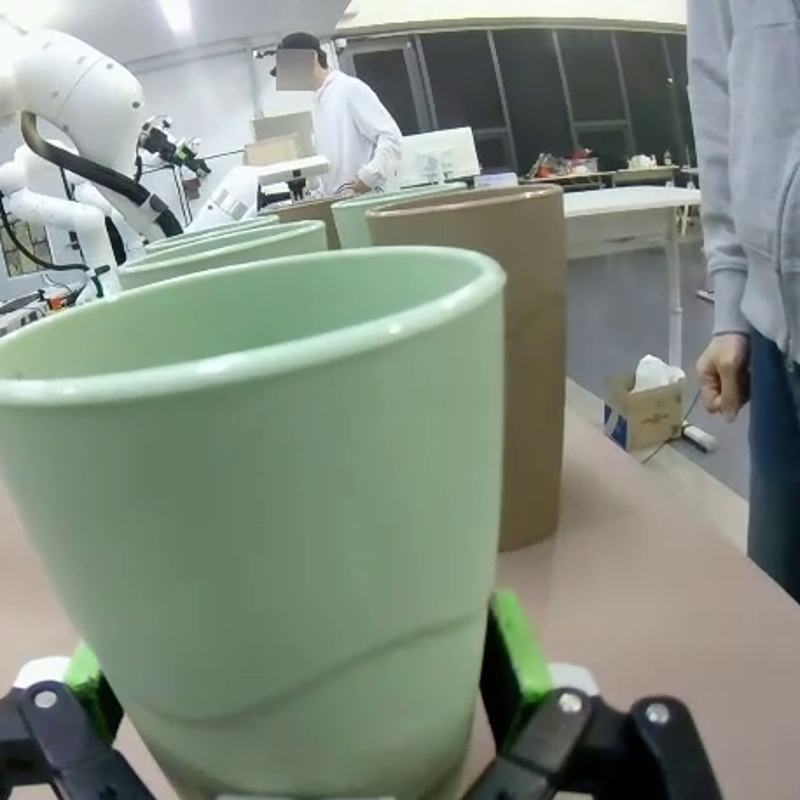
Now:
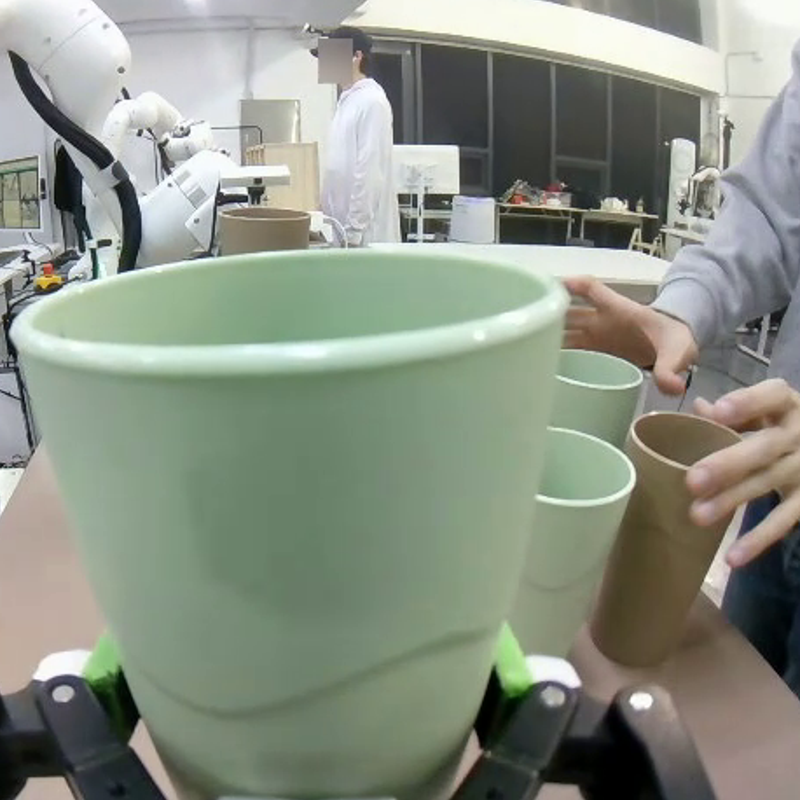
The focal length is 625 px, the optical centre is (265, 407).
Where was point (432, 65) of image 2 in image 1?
[434, 53]
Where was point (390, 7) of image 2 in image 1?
[380, 3]
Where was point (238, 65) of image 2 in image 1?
[244, 87]
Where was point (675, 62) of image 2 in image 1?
[675, 6]
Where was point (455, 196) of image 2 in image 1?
[475, 177]
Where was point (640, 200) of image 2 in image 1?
[666, 152]
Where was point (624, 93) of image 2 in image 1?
[630, 47]
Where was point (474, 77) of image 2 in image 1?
[478, 58]
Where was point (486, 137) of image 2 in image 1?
[502, 115]
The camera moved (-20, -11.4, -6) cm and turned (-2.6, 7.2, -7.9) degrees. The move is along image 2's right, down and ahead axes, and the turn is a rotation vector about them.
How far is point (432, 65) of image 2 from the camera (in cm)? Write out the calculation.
Match in image 1: (434, 53)
Lens distortion: too large to triangulate
Depth ≈ 573.6 cm
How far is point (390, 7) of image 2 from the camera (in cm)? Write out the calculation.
Match in image 1: (380, 3)
Lens distortion: too large to triangulate
Depth ≈ 523.3 cm
